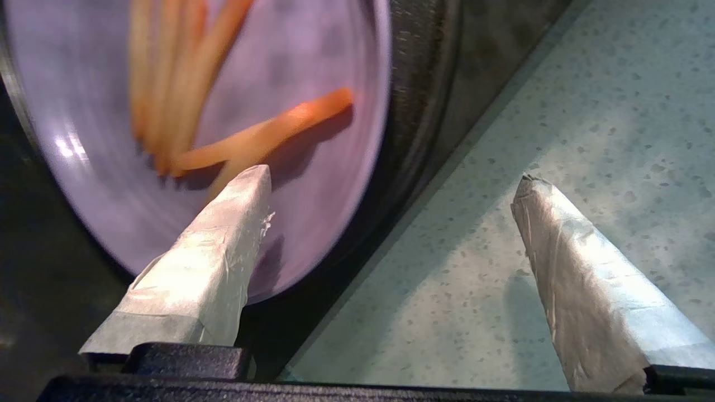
- the surface at (515, 286) distance from lens: 0.186 meters
- the surface at (285, 195) z-depth: 0.158 meters
- the surface at (308, 25) depth value: 0.144 meters
- the surface at (157, 185) range from camera: 0.195 meters
- range the surface at (515, 286) to the surface at (157, 185): 0.199 meters
- viewer distance to the surface at (237, 152): 0.162 meters
- the surface at (594, 97) camera range: 0.156 meters
